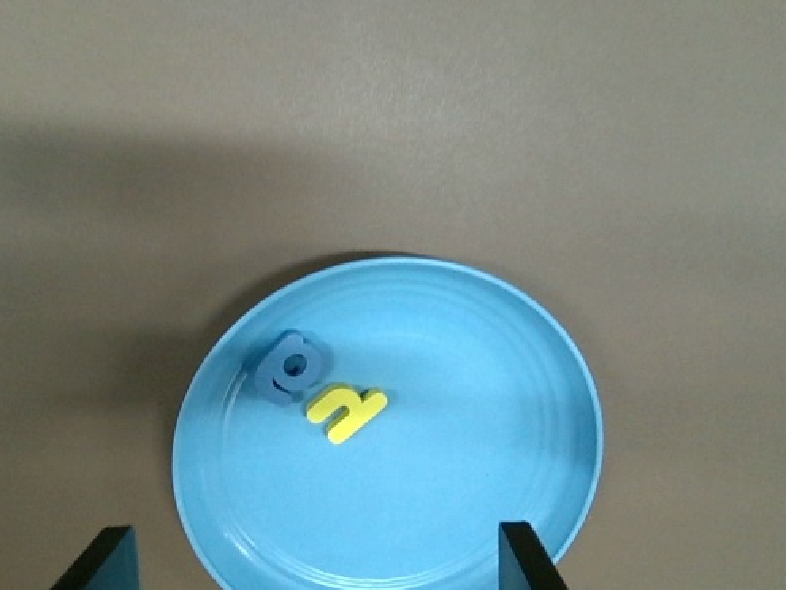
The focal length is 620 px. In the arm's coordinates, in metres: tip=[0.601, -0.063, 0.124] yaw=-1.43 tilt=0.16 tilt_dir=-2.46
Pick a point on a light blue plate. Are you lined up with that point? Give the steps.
Light blue plate: at (482, 432)
Going straight down, the gripper lands at: (311, 376)
Error right in the picture ≈ 0.083 m
Error up in the picture ≈ -0.036 m
Picture right, in the arm's axes = (cos(yaw), sin(yaw)) = (cos(-1.43), sin(-1.43)) = (0.140, -0.990)
Picture up, in the arm's axes = (-sin(yaw), cos(yaw)) = (0.990, 0.140)
Move = error right × picture right + error up × picture up = 0.083 × (0.140, -0.990) + (-0.036) × (0.990, 0.140) = (-0.024, -0.087) m
New position = tip + move = (0.601, -0.063) + (-0.024, -0.087) = (0.577, -0.150) m
Length of the move = √((-0.024)² + (-0.087)²) = 0.090 m
Lined up (within 0.02 m)? 0.090 ≥ 0.02, so no
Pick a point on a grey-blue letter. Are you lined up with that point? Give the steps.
Grey-blue letter: at (290, 365)
Going straight down, the gripper lands at: (311, 376)
Error right in the picture ≈ -0.008 m
Error up in the picture ≈ 0.004 m
Picture right, in the arm's axes = (cos(yaw), sin(yaw)) = (cos(-1.43), sin(-1.43)) = (0.140, -0.990)
Picture up, in the arm's axes = (-sin(yaw), cos(yaw)) = (0.990, 0.140)
Move = error right × picture right + error up × picture up = -0.008 × (0.140, -0.990) + 0.004 × (0.990, 0.140) = (0.003, 0.008) m
New position = tip + move = (0.601, -0.063) + (0.003, 0.008) = (0.604, -0.055) m
Length of the move = √(0.003² + 0.008²) = 0.009 m
Lined up (within 0.02 m)? 0.009 < 0.02, so yes
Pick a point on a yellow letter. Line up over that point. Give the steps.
Yellow letter: at (346, 413)
Going straight down, the gripper lands at: (311, 376)
Error right in the picture ≈ 0.015 m
Error up in the picture ≈ -0.019 m
Picture right, in the arm's axes = (cos(yaw), sin(yaw)) = (cos(-1.43), sin(-1.43)) = (0.140, -0.990)
Picture up, in the arm's axes = (-sin(yaw), cos(yaw)) = (0.990, 0.140)
Move = error right × picture right + error up × picture up = 0.015 × (0.140, -0.990) + (-0.019) × (0.990, 0.140) = (-0.017, -0.018) m
New position = tip + move = (0.601, -0.063) + (-0.017, -0.018) = (0.584, -0.081) m
Length of the move = √((-0.017)² + (-0.018)²) = 0.025 m
Lined up to begin with (within 0.02 m)? 0.025 ≥ 0.02, so no
